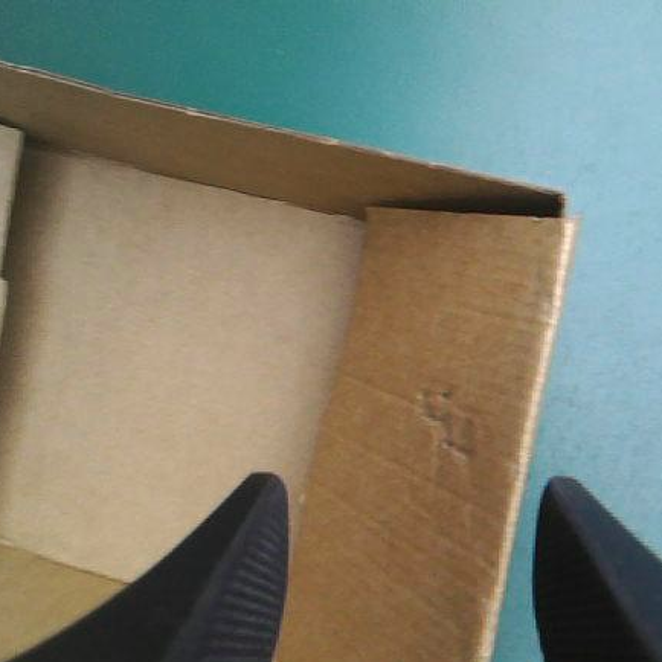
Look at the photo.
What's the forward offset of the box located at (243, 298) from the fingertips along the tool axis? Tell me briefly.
19.3 cm more.
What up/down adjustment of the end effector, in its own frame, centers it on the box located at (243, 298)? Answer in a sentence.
Shift 2.4 cm down.
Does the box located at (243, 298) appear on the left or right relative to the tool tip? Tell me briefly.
Confirmed: left.
